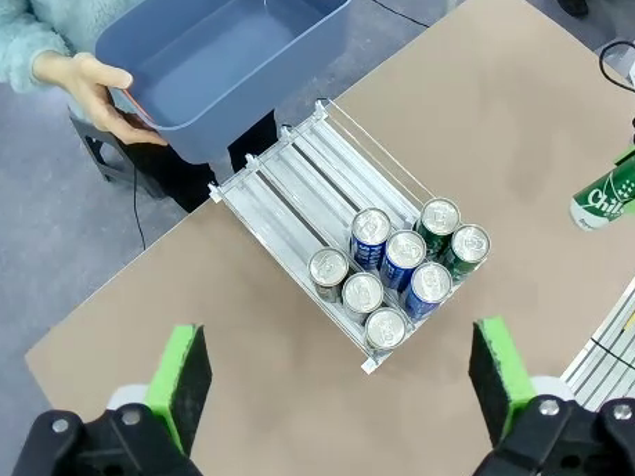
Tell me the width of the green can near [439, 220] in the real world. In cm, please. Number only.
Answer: 4.8
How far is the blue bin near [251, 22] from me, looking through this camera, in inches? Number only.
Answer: 26.5
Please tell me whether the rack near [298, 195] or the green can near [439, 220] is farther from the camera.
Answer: rack
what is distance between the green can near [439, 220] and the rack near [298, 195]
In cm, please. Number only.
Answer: 25.5
